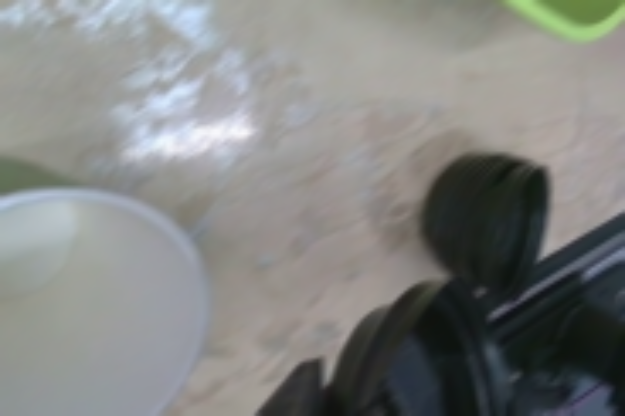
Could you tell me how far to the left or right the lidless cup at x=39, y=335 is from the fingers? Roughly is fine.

left: 129 mm

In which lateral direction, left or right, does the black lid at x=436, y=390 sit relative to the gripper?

right

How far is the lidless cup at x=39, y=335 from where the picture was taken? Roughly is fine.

roughly 248 mm

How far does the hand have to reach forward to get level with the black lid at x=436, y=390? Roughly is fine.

roughly 13 mm

